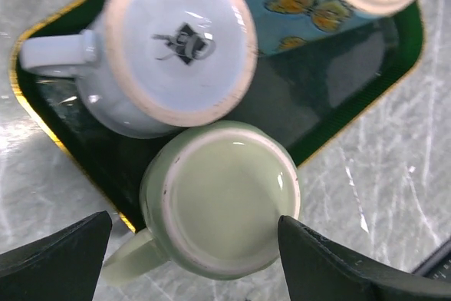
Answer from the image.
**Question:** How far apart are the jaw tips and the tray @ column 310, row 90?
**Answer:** 185 millimetres

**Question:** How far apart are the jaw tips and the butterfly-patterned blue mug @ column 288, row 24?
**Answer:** 122 millimetres

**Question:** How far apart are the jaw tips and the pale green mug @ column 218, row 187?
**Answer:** 22 millimetres

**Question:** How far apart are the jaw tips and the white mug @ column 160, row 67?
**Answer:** 73 millimetres

